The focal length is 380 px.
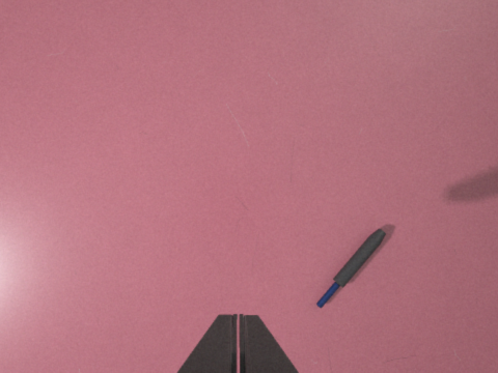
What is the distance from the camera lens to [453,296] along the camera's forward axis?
9.38 inches

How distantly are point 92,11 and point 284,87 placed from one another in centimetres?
12.2

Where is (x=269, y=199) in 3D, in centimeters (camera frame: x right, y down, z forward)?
(1.2, 0.8, 23.0)

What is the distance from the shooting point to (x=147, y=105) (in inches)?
8.82

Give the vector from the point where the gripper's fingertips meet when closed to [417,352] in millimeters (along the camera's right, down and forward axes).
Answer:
(106, 52, 101)

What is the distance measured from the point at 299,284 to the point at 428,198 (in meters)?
0.09

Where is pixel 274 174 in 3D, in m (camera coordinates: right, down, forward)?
(0.015, -0.007, 0.230)

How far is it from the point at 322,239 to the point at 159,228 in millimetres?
98

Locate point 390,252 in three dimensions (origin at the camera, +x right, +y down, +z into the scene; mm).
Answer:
(85, 40, 235)

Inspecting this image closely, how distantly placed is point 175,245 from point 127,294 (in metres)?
0.04

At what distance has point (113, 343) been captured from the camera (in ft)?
0.76

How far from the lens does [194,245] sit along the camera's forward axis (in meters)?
0.23

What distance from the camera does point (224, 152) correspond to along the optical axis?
227 millimetres

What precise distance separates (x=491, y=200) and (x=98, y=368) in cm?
25.8

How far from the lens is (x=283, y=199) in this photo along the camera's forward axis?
231mm

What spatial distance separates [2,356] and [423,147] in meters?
0.28

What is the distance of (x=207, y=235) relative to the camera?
0.753ft

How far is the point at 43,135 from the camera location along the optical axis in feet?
0.73

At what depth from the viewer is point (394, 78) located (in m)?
0.23
